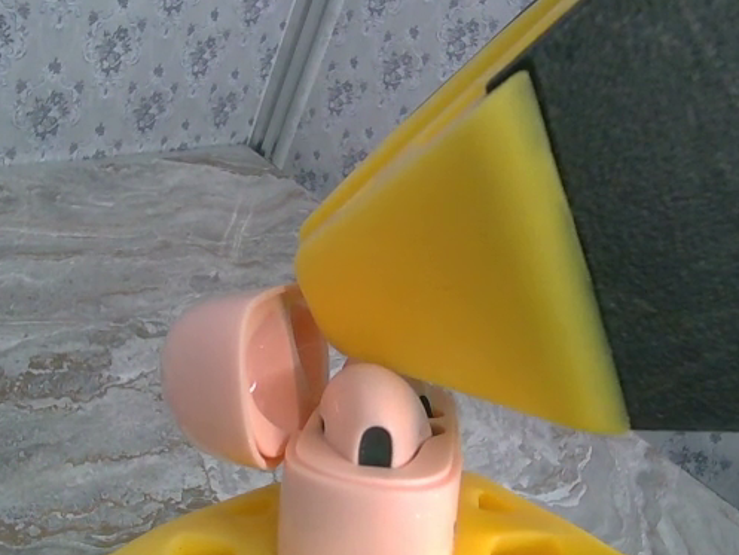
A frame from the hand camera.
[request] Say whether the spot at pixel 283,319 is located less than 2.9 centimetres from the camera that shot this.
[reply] No.
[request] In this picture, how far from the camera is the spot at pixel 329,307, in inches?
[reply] 2.7 inches.
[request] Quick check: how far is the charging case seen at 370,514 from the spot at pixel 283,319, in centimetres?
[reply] 2.5 centimetres.
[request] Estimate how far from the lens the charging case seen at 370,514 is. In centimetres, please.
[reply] 5.6 centimetres.
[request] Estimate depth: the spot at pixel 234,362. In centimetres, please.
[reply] 6.0 centimetres.
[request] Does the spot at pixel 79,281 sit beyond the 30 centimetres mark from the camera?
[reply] Yes.
